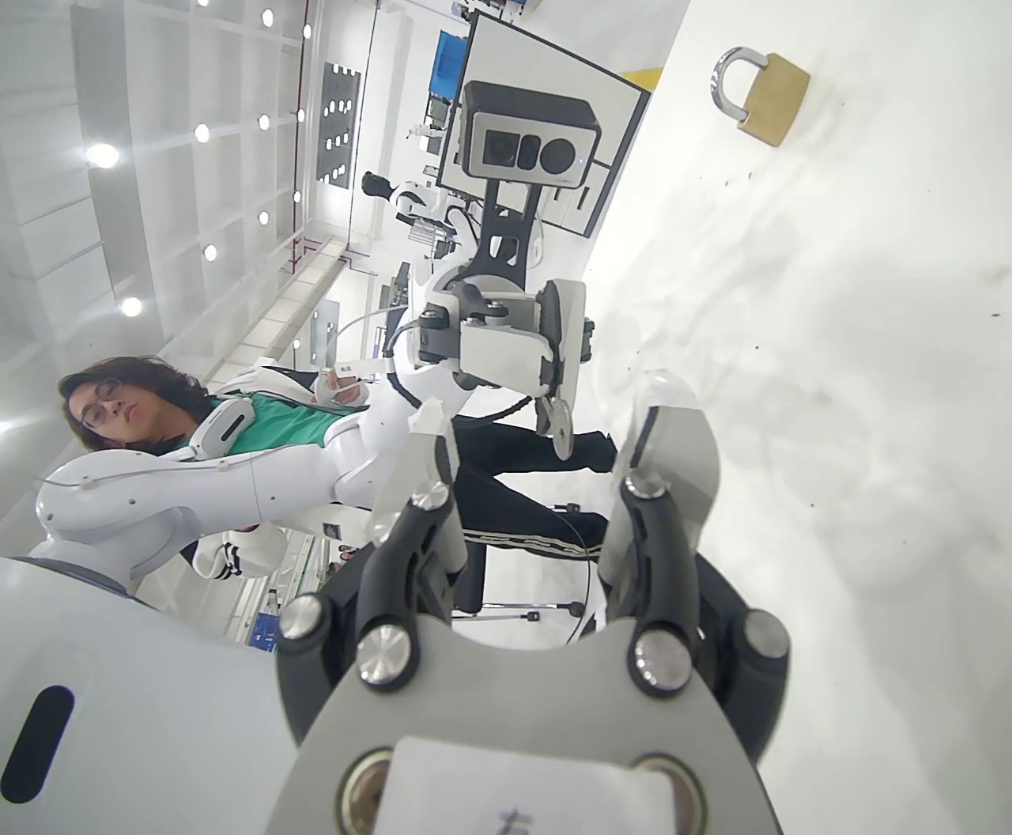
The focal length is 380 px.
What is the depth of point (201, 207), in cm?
388.6
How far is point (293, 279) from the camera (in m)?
5.470
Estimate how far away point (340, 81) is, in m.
4.616
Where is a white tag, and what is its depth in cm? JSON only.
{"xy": [440, 787], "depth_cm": 4.4}
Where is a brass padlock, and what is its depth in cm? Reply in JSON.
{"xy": [775, 96], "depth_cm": 22.9}
